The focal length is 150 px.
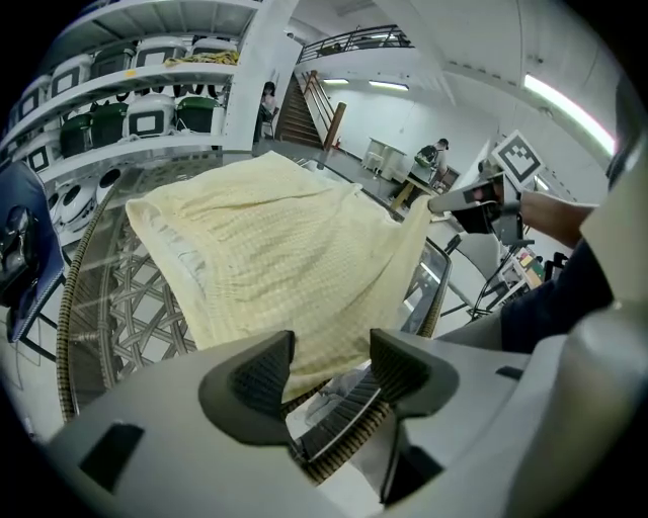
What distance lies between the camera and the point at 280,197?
23.2cm

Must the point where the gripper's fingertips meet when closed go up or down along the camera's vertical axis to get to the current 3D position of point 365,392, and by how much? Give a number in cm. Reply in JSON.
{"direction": "down", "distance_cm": 5.1}

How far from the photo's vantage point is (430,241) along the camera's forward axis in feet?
1.154

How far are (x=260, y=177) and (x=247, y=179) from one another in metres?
0.030

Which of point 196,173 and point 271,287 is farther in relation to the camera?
point 196,173

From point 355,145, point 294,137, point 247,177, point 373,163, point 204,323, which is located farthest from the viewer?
point 355,145

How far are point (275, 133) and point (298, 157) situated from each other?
10.228 feet

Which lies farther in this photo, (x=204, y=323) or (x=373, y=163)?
(x=373, y=163)

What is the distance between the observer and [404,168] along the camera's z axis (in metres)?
3.226

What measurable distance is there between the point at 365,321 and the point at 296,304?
7.0 cm

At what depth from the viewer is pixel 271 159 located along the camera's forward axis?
0.358 metres

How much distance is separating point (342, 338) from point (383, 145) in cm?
438.1

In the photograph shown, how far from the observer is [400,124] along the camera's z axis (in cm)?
286.5

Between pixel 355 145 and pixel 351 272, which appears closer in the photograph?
pixel 351 272

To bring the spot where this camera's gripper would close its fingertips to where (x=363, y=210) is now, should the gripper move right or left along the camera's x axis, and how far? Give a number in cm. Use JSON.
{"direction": "right", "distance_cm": 7.0}

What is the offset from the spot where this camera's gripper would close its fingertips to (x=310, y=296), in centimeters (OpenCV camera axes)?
(-2.2, -2.0, 2.0)

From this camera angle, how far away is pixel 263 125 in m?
2.289

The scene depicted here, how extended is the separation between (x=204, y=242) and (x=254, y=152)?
1.512 feet

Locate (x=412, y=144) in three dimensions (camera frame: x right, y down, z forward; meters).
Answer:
(2.068, -2.754, 2.868)

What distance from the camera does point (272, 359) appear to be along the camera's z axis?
6.8 centimetres

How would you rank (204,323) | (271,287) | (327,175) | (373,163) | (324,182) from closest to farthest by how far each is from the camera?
(204,323) < (271,287) < (324,182) < (327,175) < (373,163)

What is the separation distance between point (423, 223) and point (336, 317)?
204 mm

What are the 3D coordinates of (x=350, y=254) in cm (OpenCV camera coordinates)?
(3.1, -0.5, 19.2)

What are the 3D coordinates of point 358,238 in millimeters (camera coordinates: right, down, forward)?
(49, -31, 225)

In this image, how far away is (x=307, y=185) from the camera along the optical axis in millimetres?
303

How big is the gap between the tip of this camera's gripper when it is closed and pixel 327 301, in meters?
0.028

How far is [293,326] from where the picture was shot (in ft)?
0.349
